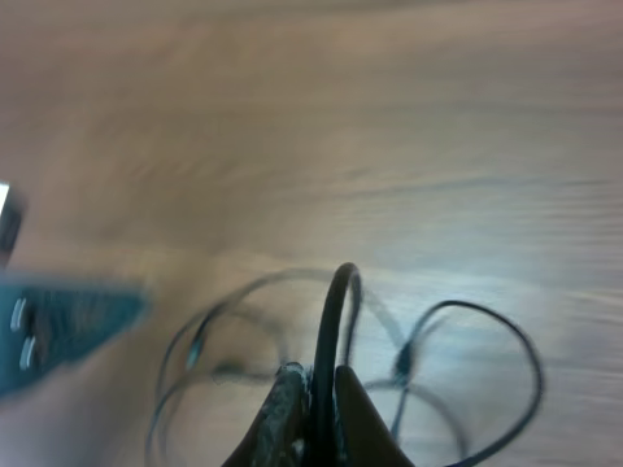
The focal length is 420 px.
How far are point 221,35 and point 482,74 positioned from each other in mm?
390

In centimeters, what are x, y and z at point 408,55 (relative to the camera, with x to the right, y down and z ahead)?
(12.8, -23.5, 54.6)

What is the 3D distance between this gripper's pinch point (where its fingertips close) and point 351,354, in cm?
38.2

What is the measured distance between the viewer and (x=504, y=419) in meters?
0.40

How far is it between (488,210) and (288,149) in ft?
0.85

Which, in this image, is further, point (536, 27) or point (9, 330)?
point (536, 27)

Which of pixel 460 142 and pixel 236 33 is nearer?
pixel 460 142

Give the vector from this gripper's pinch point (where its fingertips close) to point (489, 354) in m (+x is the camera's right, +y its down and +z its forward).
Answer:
(0.179, 0.090, 0.328)

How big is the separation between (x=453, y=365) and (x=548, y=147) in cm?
26.5

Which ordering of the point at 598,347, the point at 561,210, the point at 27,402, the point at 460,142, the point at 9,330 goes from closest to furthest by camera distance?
the point at 9,330 → the point at 598,347 → the point at 561,210 → the point at 460,142 → the point at 27,402

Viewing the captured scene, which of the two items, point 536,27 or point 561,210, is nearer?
point 561,210

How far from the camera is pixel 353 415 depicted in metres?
0.07

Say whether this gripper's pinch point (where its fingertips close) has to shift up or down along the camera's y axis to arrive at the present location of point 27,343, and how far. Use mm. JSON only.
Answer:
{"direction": "down", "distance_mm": 26}

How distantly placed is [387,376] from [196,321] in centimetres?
24.1

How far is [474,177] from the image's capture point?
477 millimetres

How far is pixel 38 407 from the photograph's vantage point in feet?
1.83

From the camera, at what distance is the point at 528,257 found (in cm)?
43.7

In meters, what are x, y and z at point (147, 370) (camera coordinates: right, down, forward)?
(-0.202, 0.169, 0.529)

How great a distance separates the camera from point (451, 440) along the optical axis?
41.3 centimetres

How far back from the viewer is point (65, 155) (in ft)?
2.20

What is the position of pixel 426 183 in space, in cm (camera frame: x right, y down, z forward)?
(13.6, -5.9, 49.1)

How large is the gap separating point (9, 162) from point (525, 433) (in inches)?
32.29

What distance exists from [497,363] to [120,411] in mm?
444

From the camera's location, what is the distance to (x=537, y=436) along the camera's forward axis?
392mm

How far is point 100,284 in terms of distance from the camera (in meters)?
0.58

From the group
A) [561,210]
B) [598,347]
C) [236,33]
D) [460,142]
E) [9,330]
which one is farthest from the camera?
[236,33]

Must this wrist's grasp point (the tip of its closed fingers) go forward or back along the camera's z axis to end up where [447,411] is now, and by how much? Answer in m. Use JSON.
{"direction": "forward", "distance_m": 0.326}
